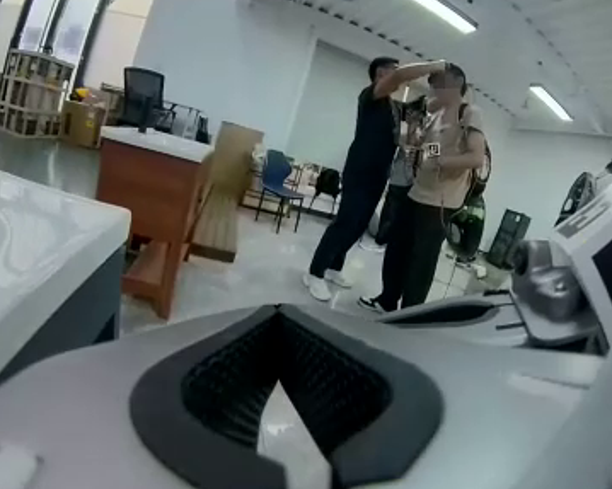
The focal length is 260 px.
Depth comparison between the surface at <469, 281> and the surface at <128, 104>: which is farther? Answer: The surface at <469, 281>
please estimate depth for the surface at <389, 138> Answer: 153 centimetres
Give me the depth of the surface at <55, 41>. Answer: 197 centimetres
Which has the lower depth value, the surface at <282, 70> or the surface at <355, 178>? Answer: The surface at <355, 178>
So how far is the surface at <128, 104> from the surface at <312, 137>? Answer: 248 centimetres
Need depth of the surface at <312, 137> from the camera. Answer: 353 centimetres
